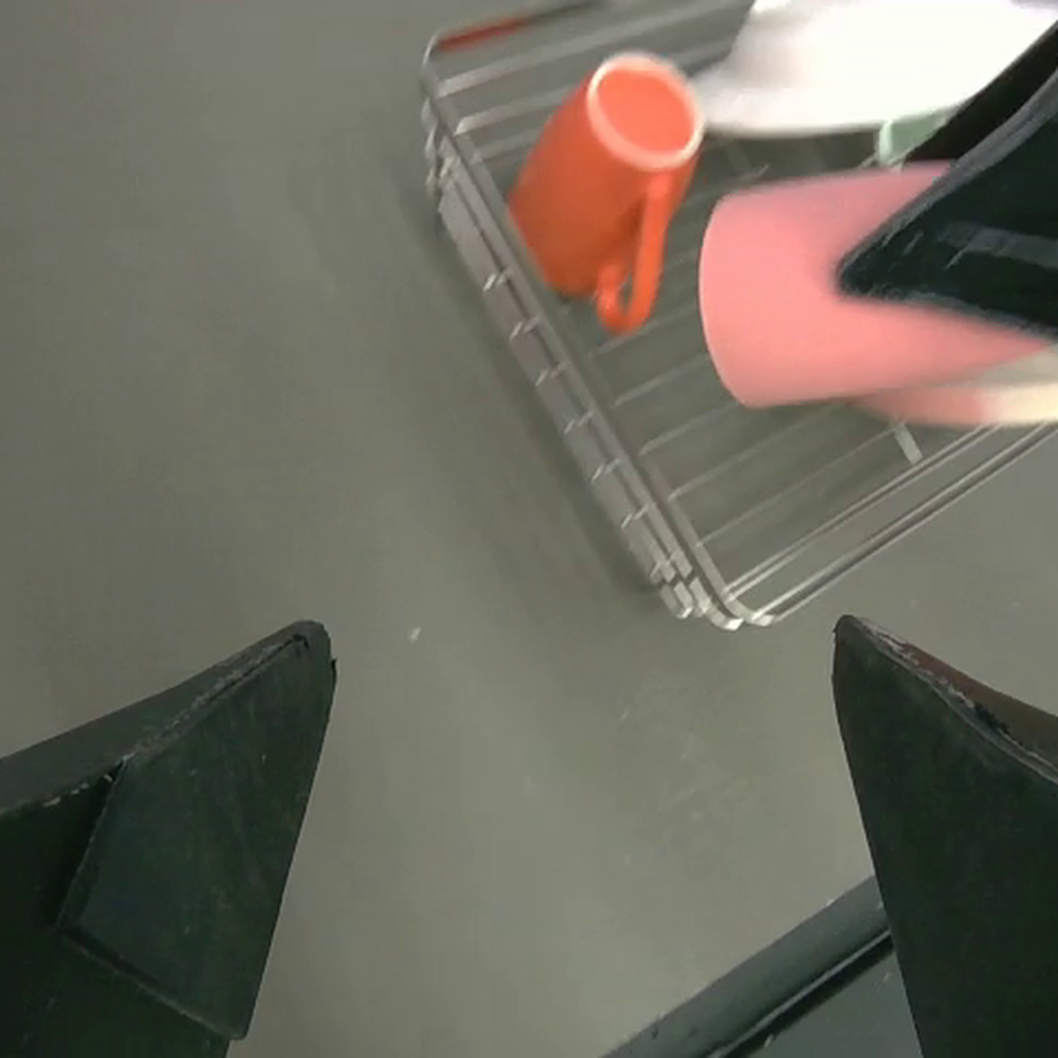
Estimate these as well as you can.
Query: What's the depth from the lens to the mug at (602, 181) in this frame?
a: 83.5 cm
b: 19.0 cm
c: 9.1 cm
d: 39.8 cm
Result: d
